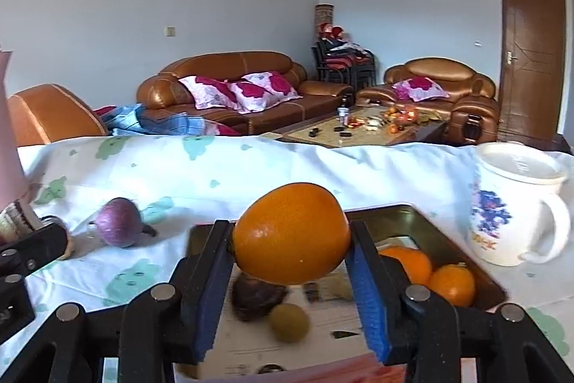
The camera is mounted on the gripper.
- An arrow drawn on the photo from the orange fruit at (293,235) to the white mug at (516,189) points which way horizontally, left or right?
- right
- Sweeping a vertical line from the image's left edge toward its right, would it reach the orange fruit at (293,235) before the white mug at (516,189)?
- yes
